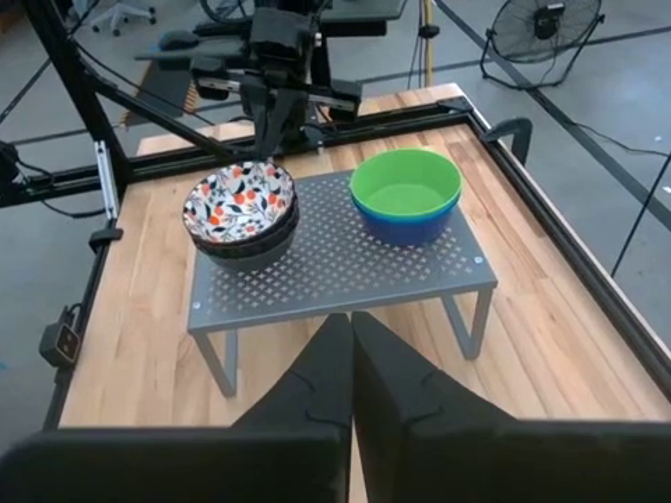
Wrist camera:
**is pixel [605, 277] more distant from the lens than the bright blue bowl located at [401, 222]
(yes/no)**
yes

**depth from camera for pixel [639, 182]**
205.6 cm from the camera.

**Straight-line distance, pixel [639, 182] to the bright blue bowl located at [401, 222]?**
About 204.5 cm apart.

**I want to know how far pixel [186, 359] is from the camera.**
I'd say 60.5 cm.

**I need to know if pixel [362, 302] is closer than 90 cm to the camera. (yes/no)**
yes

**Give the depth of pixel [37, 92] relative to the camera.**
Its depth is about 328.5 cm.

